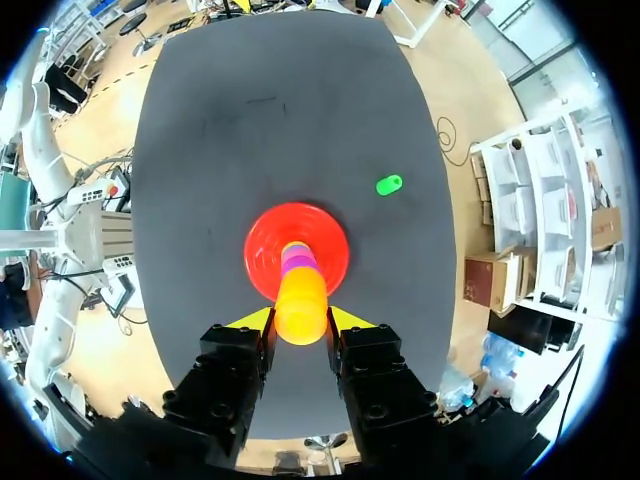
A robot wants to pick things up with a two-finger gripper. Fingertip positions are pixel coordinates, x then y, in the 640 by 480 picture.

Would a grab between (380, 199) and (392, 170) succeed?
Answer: Yes

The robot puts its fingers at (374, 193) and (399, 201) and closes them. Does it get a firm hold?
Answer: No

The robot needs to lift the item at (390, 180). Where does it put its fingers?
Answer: [[381, 173], [393, 197]]

